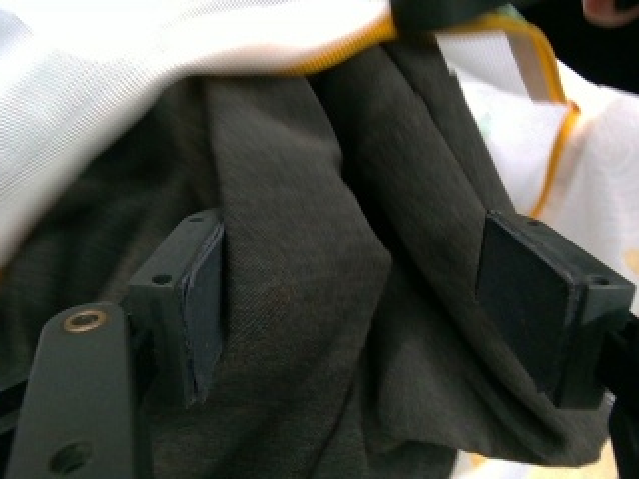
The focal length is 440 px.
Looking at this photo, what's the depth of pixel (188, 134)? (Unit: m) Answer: 0.108 meters from the camera.
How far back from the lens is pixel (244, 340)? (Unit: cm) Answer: Roughly 9.1 centimeters from the viewpoint.
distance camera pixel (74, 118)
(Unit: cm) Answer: Close to 10.9 centimeters.
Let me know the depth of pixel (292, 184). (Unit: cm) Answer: Close to 9.9 centimeters.
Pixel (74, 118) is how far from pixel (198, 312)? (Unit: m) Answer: About 0.067 meters.
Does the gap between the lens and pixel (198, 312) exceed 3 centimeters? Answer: Yes
